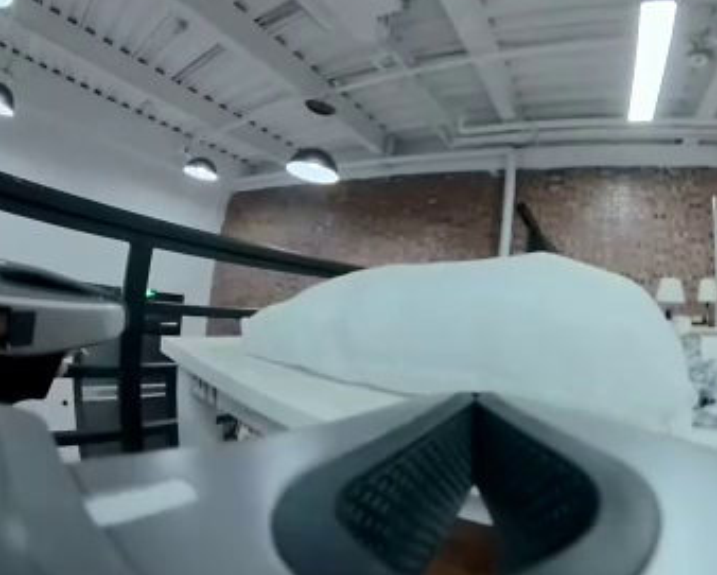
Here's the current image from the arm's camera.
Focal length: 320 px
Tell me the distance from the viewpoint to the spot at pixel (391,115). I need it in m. It's 3.67 m away.
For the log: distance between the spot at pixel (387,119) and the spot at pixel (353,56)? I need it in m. Roughly 1.20 m in a straight line.
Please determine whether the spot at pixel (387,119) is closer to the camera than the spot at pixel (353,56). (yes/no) No.
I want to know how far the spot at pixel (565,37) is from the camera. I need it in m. That's 1.66 m.
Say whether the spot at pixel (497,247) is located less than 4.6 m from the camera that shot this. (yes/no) Yes.
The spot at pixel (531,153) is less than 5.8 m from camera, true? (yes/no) Yes.
